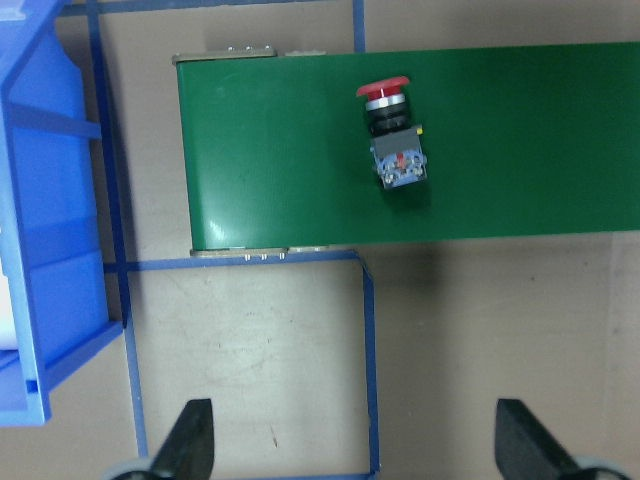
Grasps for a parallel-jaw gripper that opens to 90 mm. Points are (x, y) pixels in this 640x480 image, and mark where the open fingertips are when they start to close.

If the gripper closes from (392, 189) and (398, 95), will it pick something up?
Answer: No

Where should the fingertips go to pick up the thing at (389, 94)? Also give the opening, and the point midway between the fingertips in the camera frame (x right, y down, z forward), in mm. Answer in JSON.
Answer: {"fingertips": [[349, 148], [441, 137]], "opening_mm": 72, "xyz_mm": [57, -78, 362]}

